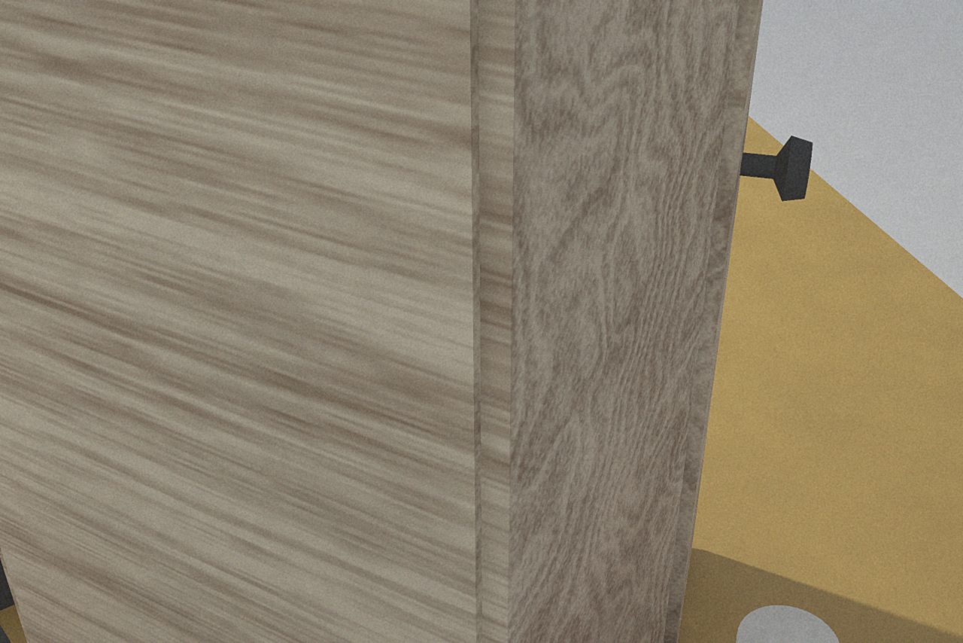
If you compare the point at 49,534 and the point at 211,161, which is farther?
the point at 49,534

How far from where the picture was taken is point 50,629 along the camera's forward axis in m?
0.476

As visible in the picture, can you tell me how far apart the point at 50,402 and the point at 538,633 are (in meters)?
0.184

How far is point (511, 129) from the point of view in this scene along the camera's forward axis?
24.4 centimetres

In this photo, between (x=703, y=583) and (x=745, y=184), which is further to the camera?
(x=745, y=184)

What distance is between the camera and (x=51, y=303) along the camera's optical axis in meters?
0.359

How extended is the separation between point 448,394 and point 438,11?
0.098m

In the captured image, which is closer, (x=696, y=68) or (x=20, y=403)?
(x=696, y=68)

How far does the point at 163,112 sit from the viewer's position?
0.291 m

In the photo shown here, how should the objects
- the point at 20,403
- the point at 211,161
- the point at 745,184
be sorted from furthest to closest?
the point at 745,184 → the point at 20,403 → the point at 211,161

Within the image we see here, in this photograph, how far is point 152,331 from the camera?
33.9 cm

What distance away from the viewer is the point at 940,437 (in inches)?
28.38

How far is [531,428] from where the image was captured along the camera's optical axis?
0.300 meters

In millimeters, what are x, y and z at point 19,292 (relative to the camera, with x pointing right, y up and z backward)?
(-150, 9, -365)

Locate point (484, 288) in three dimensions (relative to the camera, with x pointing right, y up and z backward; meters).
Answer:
(0.001, 0.008, -0.269)

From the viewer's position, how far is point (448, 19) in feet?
0.769

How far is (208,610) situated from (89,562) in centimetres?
6.0

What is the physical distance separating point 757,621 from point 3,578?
1.384 feet

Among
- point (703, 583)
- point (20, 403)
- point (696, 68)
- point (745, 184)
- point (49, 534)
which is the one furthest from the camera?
point (745, 184)

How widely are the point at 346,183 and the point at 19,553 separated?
27.4 cm

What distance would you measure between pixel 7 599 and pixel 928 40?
414.7 cm

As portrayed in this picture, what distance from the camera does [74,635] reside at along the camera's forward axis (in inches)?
18.43

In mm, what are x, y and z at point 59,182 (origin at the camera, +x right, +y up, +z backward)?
(-123, 40, -327)
